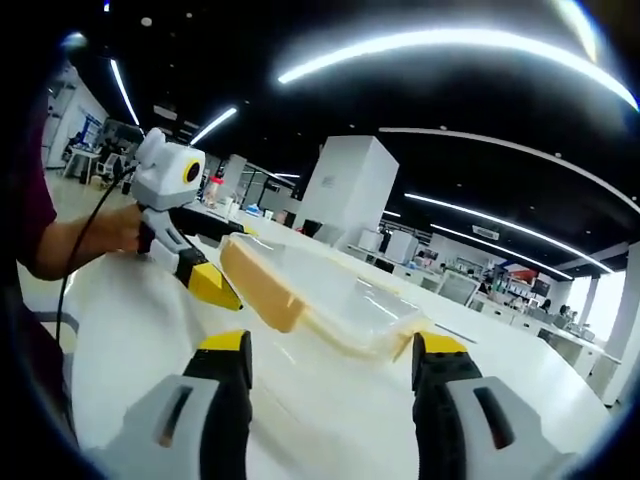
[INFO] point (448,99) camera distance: 1.81 meters
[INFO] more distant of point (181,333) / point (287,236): Point (287,236)
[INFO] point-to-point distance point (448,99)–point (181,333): 2.90 meters
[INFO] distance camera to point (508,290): 3.95 meters
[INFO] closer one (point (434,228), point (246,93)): Point (246,93)
